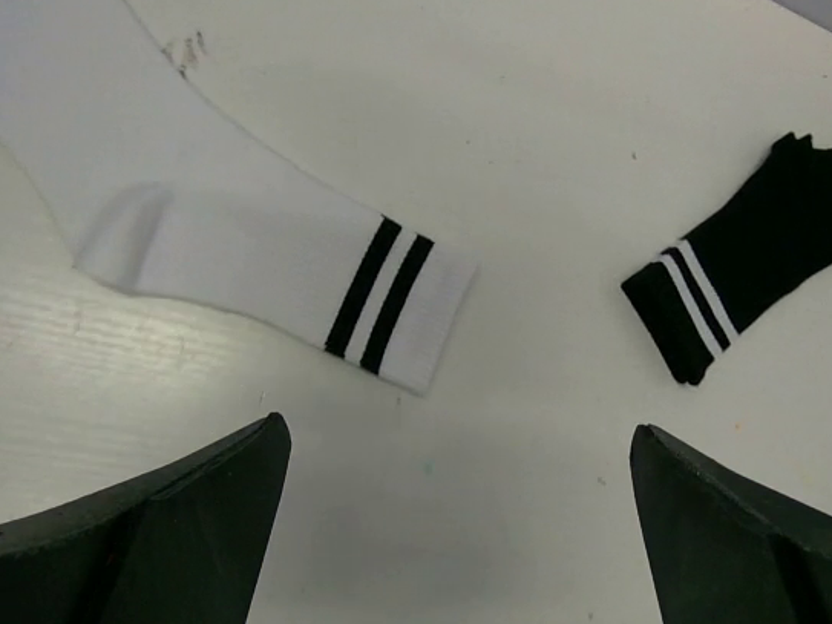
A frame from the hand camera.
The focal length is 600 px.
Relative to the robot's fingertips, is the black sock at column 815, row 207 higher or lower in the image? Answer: higher
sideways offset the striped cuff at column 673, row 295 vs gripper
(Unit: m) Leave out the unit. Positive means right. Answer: 0.12
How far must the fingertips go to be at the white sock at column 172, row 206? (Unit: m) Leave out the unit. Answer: 0.19
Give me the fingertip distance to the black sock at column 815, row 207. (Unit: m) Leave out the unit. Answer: 0.37
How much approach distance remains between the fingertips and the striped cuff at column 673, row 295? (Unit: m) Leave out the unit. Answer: 0.18
